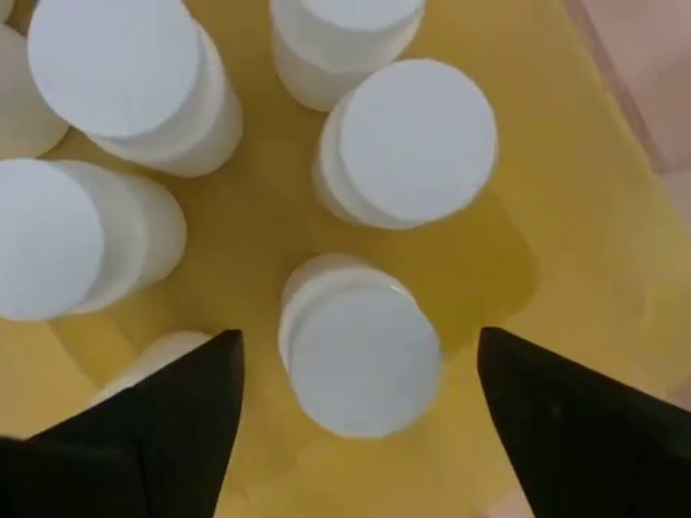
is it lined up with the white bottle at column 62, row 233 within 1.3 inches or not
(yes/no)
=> no
